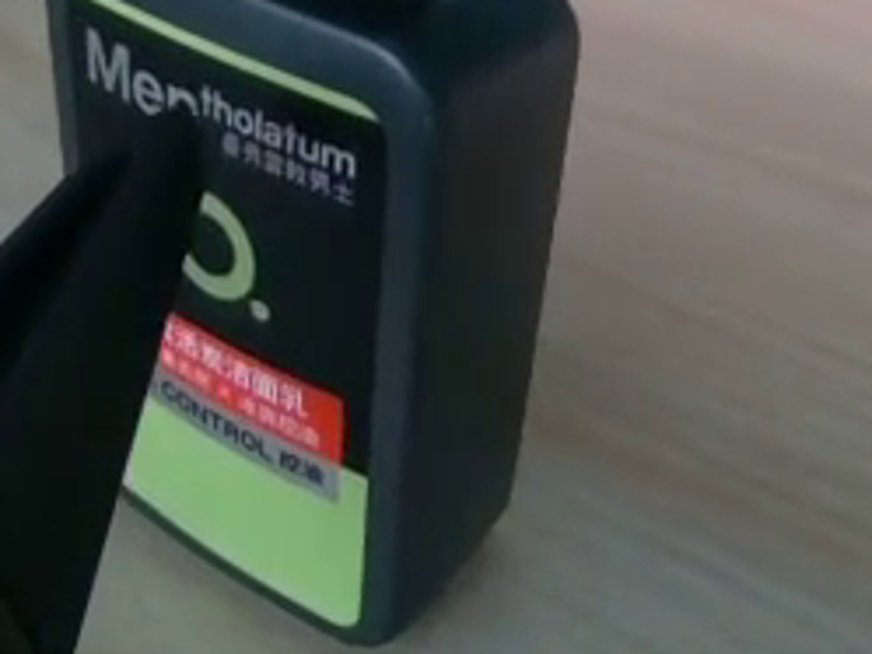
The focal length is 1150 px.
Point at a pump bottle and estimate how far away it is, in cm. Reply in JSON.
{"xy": [320, 222], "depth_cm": 13.8}
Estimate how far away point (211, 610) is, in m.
0.183
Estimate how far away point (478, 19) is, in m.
0.135
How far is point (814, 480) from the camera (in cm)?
22.5
